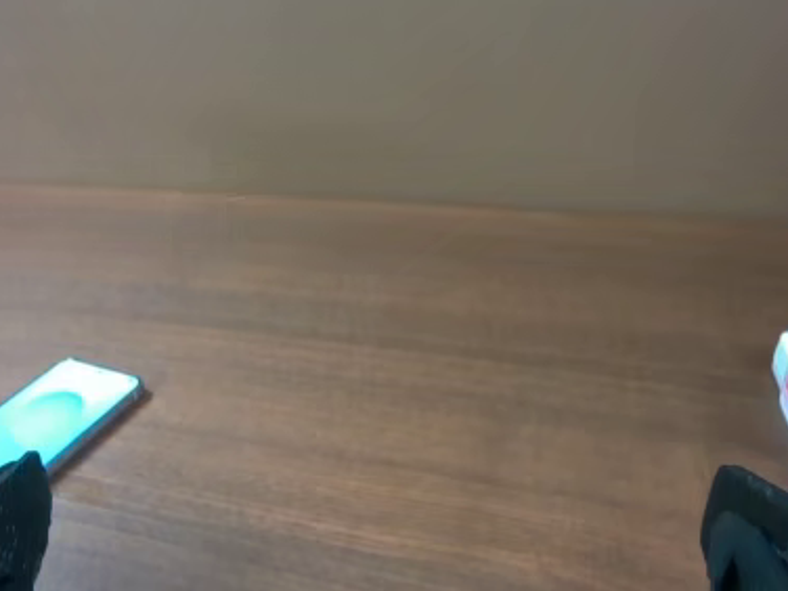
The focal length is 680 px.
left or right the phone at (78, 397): left
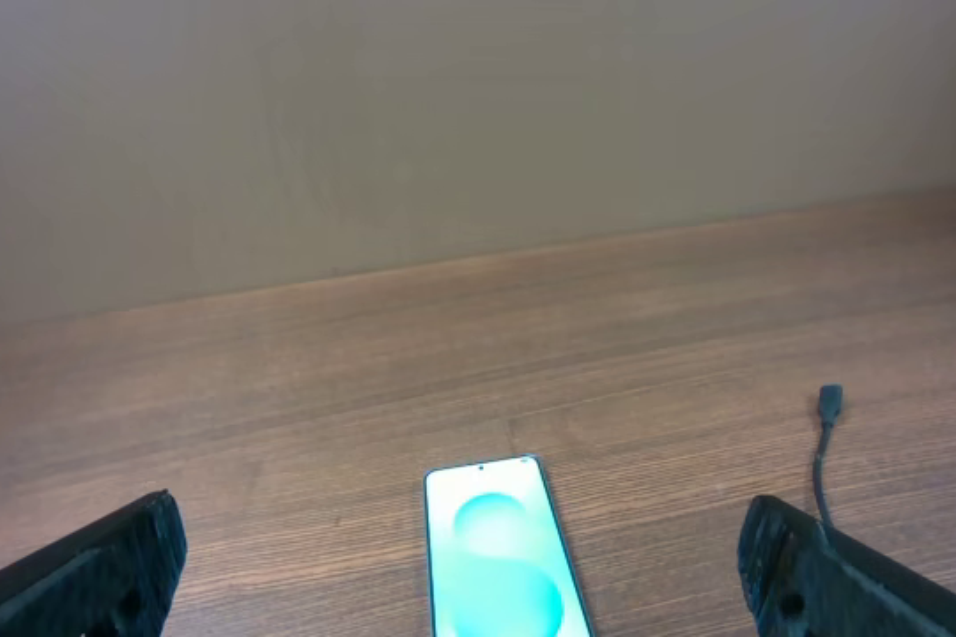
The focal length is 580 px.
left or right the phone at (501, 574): right
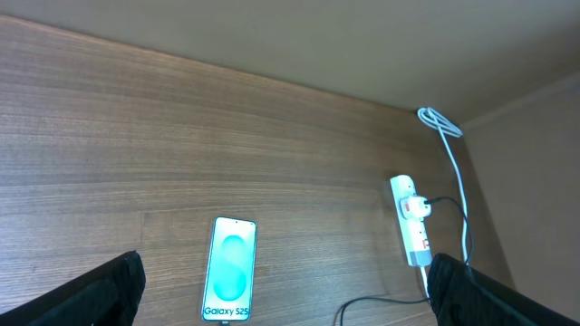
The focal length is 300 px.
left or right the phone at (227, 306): left
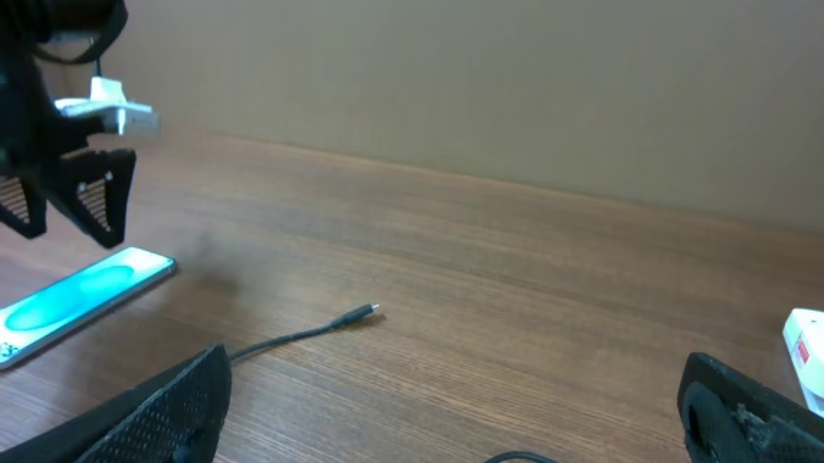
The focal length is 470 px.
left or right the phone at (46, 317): left
